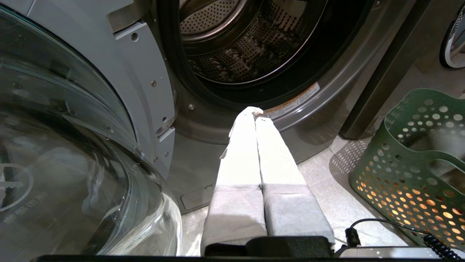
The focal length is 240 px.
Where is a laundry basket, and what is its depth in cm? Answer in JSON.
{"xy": [407, 177], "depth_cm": 60.9}
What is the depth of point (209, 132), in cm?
52.3
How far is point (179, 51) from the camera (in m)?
0.37
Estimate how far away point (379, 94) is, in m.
0.77
